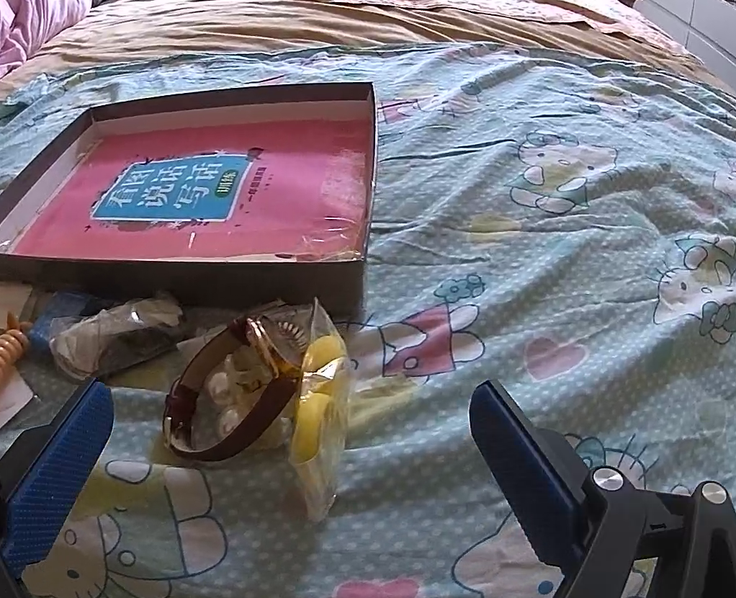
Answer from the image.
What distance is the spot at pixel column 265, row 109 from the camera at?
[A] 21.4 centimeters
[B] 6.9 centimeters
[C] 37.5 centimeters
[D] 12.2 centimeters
C
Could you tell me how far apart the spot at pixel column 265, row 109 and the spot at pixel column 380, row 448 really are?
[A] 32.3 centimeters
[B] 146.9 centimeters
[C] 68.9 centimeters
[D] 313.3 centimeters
A
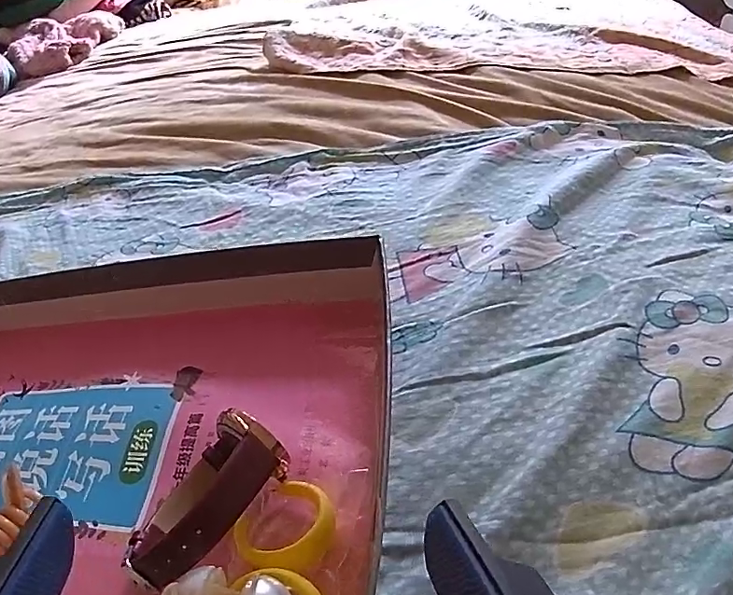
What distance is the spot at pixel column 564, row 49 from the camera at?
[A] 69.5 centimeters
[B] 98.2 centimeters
A
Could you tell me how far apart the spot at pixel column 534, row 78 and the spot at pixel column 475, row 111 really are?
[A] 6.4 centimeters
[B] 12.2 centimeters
B
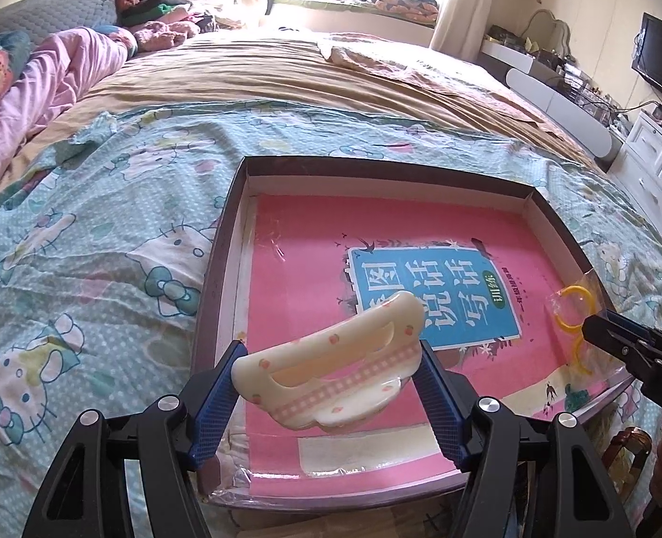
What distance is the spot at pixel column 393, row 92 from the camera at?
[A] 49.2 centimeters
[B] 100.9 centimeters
A
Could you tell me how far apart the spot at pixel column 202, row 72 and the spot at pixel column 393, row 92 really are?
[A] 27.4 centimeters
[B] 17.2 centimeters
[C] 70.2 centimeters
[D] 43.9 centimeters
D
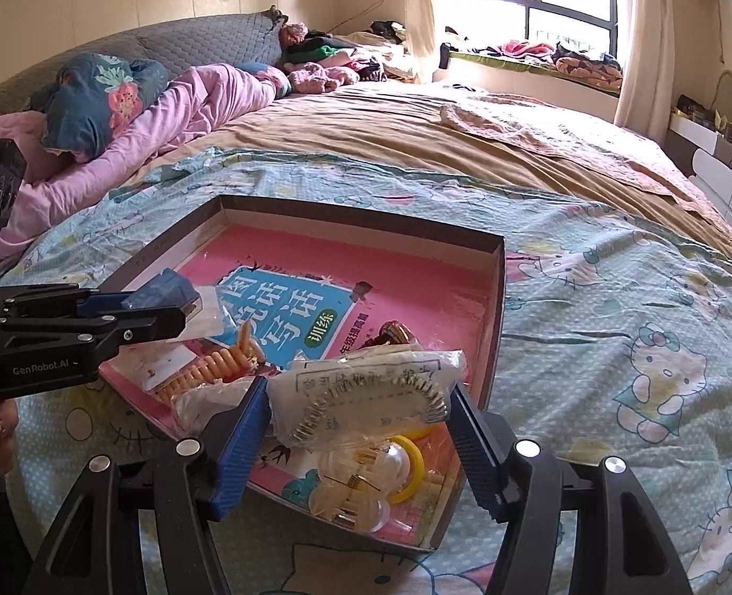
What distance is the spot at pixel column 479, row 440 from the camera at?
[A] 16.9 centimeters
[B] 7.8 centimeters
B
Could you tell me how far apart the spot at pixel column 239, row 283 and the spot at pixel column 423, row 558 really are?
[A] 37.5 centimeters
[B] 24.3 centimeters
B
